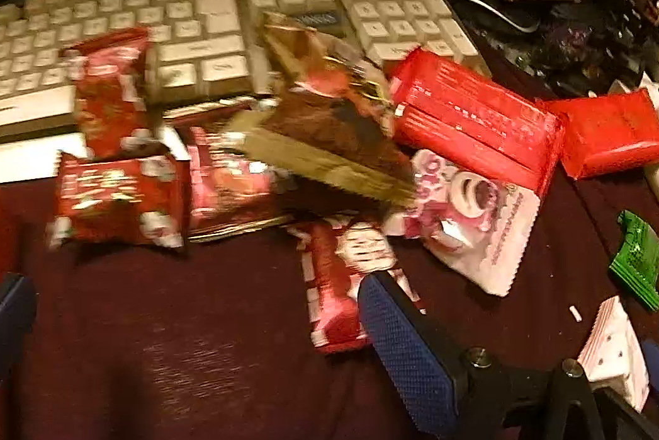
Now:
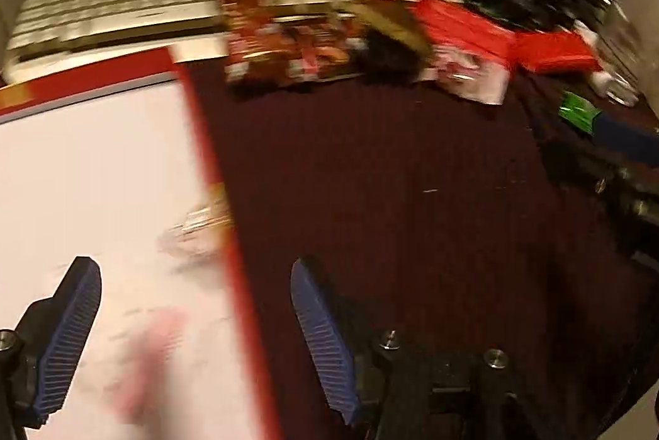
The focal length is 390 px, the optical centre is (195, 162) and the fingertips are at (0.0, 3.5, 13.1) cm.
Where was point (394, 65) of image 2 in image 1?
[341, 207]
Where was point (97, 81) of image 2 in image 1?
out of view
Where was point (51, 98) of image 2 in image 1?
out of view
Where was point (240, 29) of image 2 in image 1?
[94, 140]
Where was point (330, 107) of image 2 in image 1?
[212, 290]
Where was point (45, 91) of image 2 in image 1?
out of view
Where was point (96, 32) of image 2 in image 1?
out of view
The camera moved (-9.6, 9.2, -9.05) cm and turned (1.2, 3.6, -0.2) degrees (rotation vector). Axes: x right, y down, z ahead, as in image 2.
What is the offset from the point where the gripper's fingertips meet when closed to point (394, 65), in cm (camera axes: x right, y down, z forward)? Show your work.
In image 1: (341, 207)
Lens distortion: too large to triangulate
Depth ≈ 24.9 cm
Right of the camera ≈ 14.3 cm
Down from the camera ≈ -7.0 cm
From the fingertips = (right, down, depth) - fingertips = (14.3, -7.0, 24.9) - (0.0, 3.5, 13.1) = (14.3, -10.5, 11.8) cm
Between the fingers? no
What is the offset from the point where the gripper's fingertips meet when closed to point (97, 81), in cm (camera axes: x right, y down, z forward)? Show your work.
In image 1: out of view, so can't triangulate
Depth ≈ 26.6 cm
Right of the camera ≈ -6.9 cm
Down from the camera ≈ -5.7 cm
From the fingertips = (right, down, depth) - fingertips = (-6.9, -5.7, 26.6) - (0.0, 3.5, 13.1) = (-6.9, -9.2, 13.5) cm
Between the fingers? no
